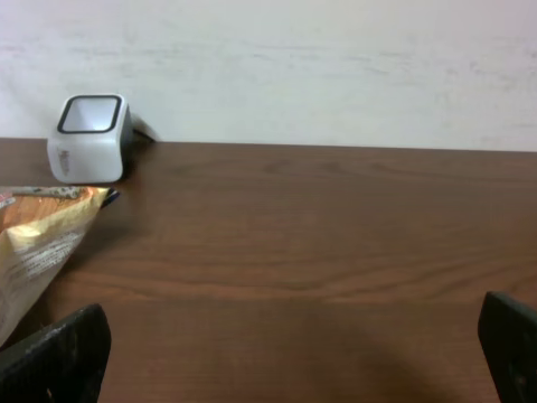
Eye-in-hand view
[request] How far forward must the end effector still travel before its fingertips draw even with the snack bag near (2, 251), in centimetres? Digits only.
[reply] 15.2
[request] What's the left-right separation from the fingertips to the snack bag near (2, 251), in centimetres?
[reply] left 21.0
